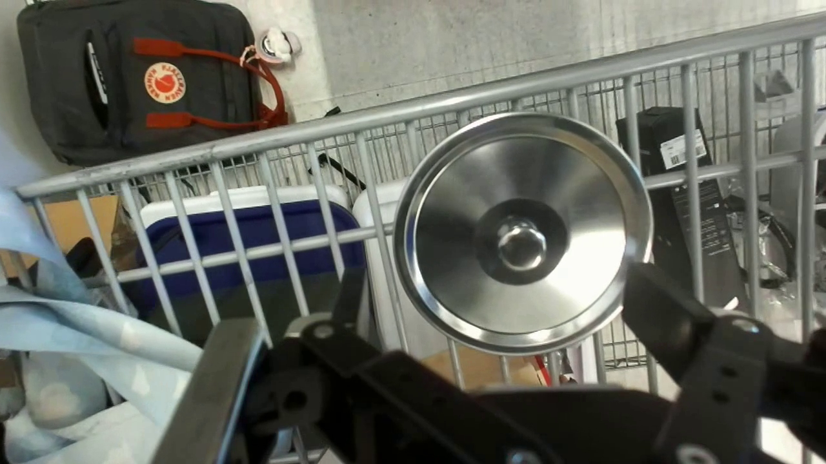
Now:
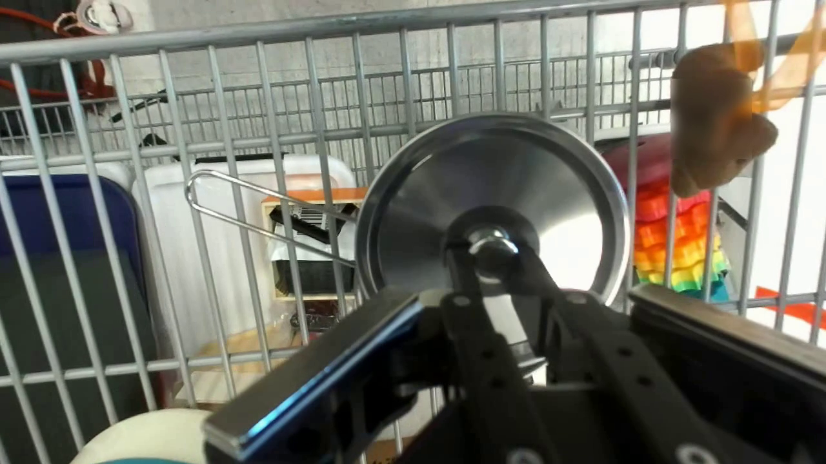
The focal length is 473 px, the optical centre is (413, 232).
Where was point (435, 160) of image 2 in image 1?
moved
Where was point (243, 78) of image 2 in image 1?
[409, 88]
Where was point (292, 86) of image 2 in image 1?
[459, 91]
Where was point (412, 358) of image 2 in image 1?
on the gripper
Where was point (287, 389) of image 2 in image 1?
on the gripper
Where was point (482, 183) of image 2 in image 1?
moved
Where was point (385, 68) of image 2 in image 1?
[554, 60]
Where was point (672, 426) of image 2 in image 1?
on the gripper
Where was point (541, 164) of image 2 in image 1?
moved
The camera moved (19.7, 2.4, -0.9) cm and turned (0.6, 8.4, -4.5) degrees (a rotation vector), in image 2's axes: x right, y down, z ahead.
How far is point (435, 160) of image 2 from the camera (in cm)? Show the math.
Match in image 1: it moved, so can't triangulate
Estimated depth ≈ 19.2 cm
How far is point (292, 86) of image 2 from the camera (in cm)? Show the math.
Match in image 1: (459, 91)
Lens distortion: small
With the camera's turn undone = (459, 91) rotated by (-0.6, -8.4, 4.5) degrees = (400, 98)
Disparity in x = 400 - 292 = 108 px
Pixels from centre = 400 - 413 = -13 px
Depth = (focal length * move right - pixels from centre * move ahead) / disparity = (473 * 19.7 - (-13) * (-0.9)) / 108 = (9318.1 - 11.7) / 108 = 9306.4 / 108 = 86.2 cm
